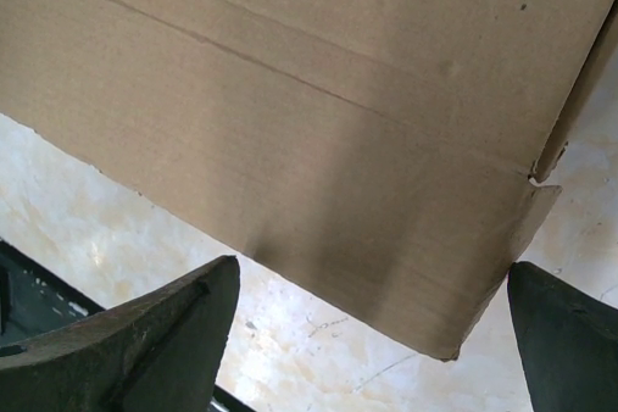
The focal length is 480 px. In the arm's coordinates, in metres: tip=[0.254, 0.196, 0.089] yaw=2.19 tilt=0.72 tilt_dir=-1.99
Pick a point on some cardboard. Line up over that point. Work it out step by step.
Cardboard: pixel (333, 88)
Spot straight below the gripper: (368, 273)
Error right in the picture ~ -0.009 m
Error up in the picture ~ 0.056 m
Picture right, in the arm's axes = (cos(yaw), sin(yaw)) = (cos(2.19), sin(2.19)) = (-0.580, 0.814)
Picture up, in the arm's axes = (-sin(yaw), cos(yaw)) = (-0.814, -0.580)
Move = error right * picture right + error up * picture up = -0.009 * (-0.580, 0.814) + 0.056 * (-0.814, -0.580) = (-0.040, -0.040) m
Target = tip + move = (0.254, 0.196) + (-0.040, -0.040) = (0.214, 0.156) m
Length of the move = sqrt((-0.040)**2 + (-0.040)**2) = 0.057 m
Lined up to begin with (within 0.02 m)? 0.057 >= 0.02, so no
